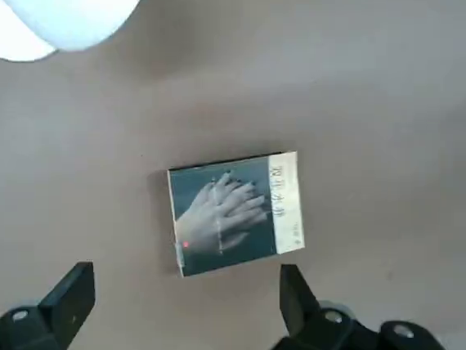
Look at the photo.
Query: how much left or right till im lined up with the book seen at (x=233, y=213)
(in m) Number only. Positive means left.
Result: -0.045
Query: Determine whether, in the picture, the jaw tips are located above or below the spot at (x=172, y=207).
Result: below
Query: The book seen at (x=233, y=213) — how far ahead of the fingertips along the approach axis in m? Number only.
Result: 0.335
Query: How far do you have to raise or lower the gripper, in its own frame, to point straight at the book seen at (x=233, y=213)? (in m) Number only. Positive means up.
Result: -0.067
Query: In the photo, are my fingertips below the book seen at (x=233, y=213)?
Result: yes
